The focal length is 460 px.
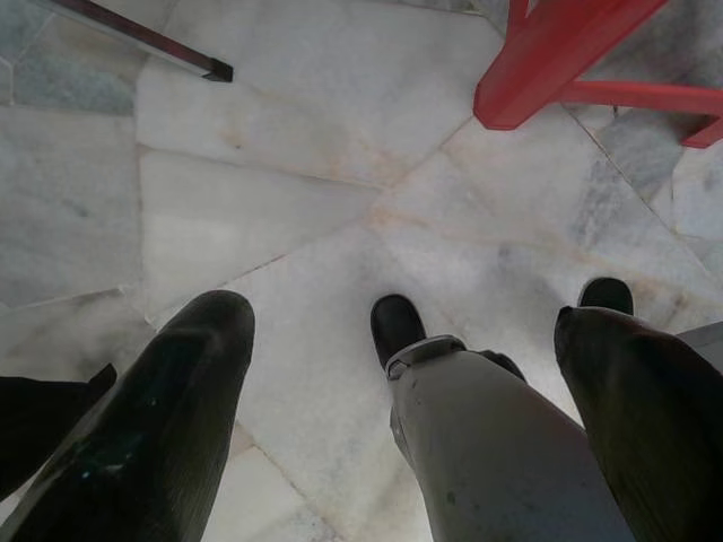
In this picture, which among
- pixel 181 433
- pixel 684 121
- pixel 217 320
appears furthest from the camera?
pixel 684 121

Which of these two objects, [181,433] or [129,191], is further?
[129,191]

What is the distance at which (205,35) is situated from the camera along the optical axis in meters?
0.624

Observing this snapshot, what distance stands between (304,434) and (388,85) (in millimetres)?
492

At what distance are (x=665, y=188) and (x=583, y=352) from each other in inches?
26.04

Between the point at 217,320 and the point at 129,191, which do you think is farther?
the point at 129,191

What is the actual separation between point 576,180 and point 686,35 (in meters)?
0.239

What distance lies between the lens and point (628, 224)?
2.059 ft

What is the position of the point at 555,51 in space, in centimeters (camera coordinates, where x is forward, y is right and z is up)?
(42.9, 17.8, 20.5)

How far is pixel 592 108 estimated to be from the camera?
0.622m

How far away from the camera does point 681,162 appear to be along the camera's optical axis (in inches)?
24.56

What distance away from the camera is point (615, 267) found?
63.0 centimetres

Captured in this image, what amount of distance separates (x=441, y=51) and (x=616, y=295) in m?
0.409

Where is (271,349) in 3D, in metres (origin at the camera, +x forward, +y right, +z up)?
(0.634, -0.128, -0.109)

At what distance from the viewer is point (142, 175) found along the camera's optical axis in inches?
24.68

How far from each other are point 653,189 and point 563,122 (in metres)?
0.154

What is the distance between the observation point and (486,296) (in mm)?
635

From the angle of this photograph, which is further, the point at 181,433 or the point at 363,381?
the point at 363,381

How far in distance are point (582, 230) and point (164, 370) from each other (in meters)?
0.655

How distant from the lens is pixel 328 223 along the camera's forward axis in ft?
2.073

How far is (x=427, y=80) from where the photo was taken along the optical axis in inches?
24.66

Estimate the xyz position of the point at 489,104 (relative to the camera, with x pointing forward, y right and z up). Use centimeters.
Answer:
(58.3, 15.9, 21.1)

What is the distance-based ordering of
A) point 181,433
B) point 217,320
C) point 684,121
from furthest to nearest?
1. point 684,121
2. point 217,320
3. point 181,433
